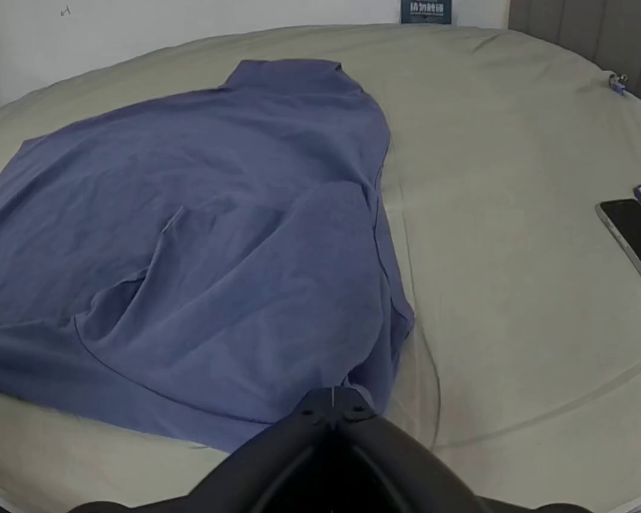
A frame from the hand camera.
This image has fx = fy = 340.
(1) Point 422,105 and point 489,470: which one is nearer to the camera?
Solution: point 489,470
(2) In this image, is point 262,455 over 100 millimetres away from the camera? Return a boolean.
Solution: false
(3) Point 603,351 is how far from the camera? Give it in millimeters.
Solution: 173
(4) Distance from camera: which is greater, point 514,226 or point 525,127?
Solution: point 525,127
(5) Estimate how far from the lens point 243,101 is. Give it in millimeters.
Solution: 419
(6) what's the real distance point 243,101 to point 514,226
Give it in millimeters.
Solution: 362
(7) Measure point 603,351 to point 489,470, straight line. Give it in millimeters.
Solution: 117
